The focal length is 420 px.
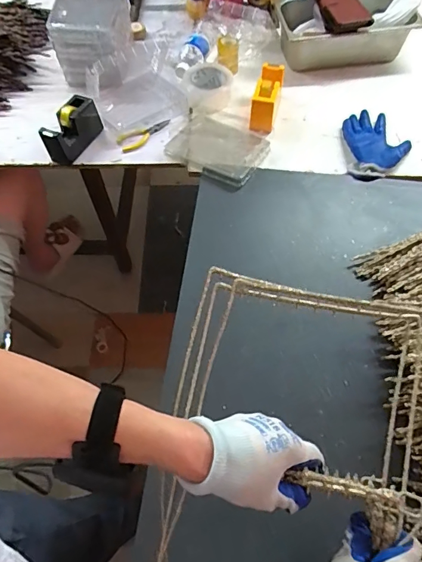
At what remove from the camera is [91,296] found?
4.897ft

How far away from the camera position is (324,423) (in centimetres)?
61.2

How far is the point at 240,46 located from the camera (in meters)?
0.956

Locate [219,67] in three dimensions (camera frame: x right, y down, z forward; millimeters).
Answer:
(20, -499, 991)

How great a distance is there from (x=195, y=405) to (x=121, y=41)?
34.00 inches

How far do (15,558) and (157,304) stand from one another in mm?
1097

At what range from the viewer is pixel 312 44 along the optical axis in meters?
0.953

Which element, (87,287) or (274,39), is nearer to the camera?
(274,39)

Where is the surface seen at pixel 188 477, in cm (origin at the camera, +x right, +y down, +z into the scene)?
(-1.9, 15.9, 34.3)

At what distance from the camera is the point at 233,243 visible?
0.784 metres

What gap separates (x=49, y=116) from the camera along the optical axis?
93.8cm

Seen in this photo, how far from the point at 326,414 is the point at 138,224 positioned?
1.162 meters

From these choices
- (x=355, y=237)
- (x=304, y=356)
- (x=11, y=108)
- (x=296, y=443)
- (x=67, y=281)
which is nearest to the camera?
(x=296, y=443)

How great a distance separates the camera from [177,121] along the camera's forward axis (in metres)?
0.935

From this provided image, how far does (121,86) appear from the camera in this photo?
1001mm

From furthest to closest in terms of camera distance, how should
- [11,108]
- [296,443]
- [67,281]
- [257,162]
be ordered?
[67,281]
[11,108]
[257,162]
[296,443]

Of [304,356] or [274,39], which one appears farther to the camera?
[274,39]

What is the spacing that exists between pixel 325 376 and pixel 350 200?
0.349 m

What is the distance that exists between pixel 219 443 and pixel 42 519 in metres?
0.394

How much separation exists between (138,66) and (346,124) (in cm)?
48.6

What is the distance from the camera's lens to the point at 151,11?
1.173 meters

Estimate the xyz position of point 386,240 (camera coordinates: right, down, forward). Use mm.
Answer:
(321, -74, 777)

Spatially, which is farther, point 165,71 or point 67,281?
point 67,281
